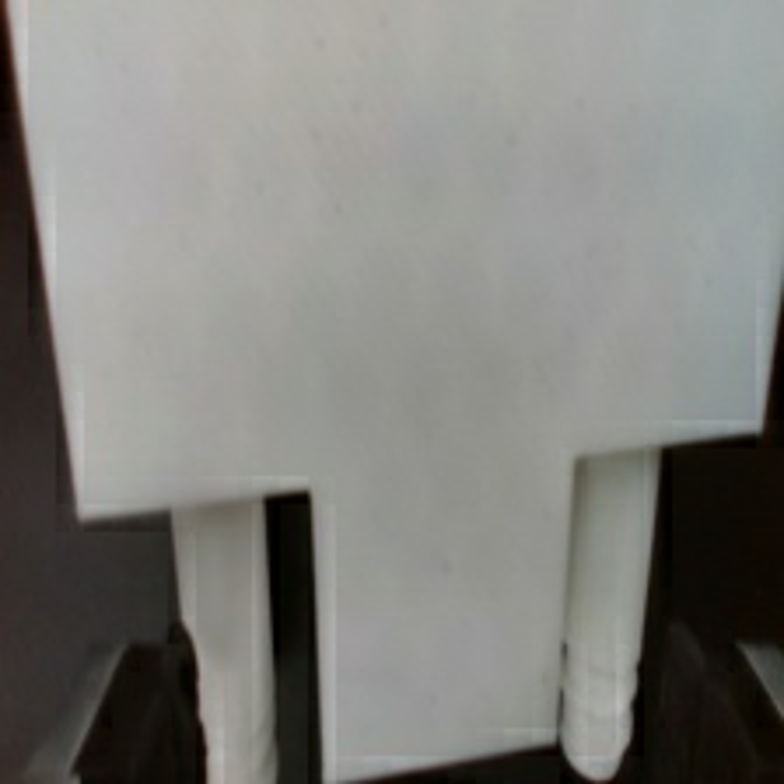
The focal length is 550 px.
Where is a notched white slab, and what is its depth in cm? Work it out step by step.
Location: (386, 246)
Edge pixels: (64, 390), (757, 390)
Size in pixels = 757 - 64 = 693 px
Physical size ≈ 10.3 cm
Distance = focal length · physical size / size in pixels = 550 · 10.3 / 693 = 8.2 cm
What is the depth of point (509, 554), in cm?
8.8
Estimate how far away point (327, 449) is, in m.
0.080
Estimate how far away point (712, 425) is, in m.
0.089
